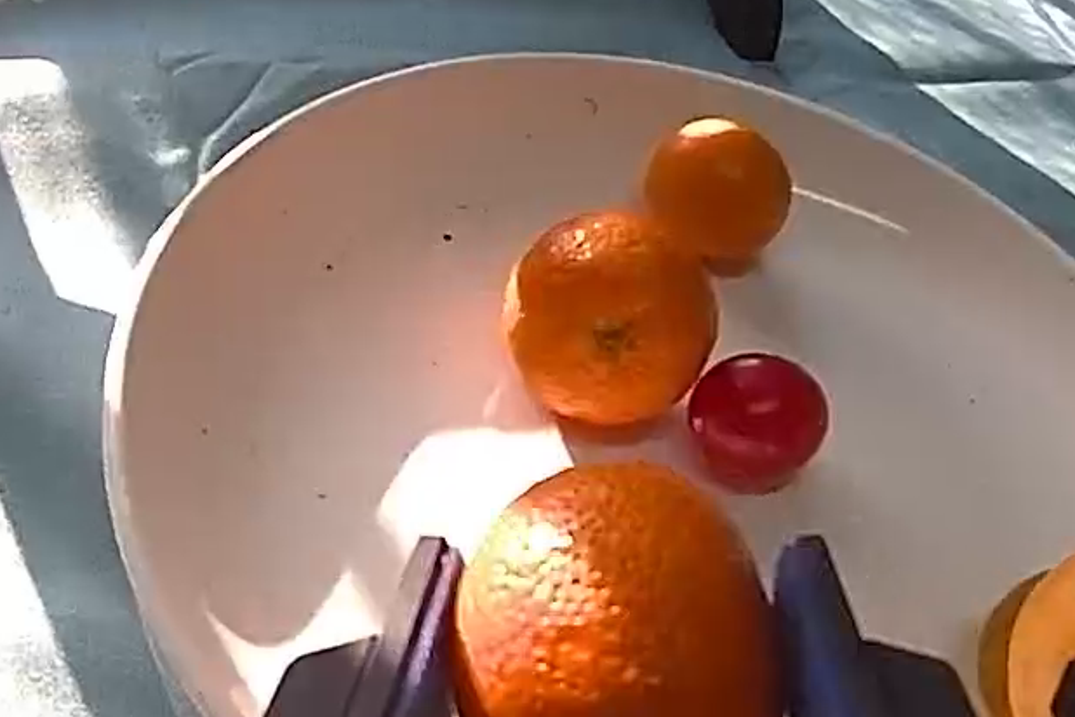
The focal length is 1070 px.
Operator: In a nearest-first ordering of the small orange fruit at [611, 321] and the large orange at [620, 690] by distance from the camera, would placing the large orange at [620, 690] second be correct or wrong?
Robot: wrong
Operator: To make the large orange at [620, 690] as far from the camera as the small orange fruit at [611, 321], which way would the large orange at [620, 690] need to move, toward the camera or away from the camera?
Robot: away from the camera
